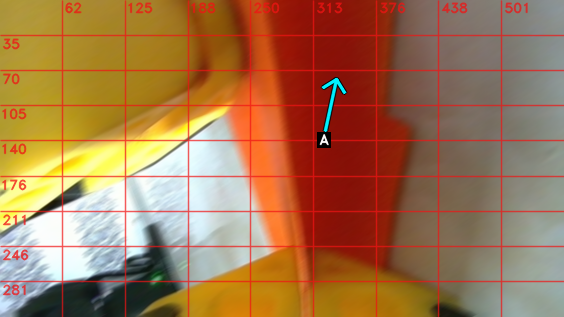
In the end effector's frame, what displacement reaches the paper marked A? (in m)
0.006 m to the right / 0.045 m up / 0.010 m forward

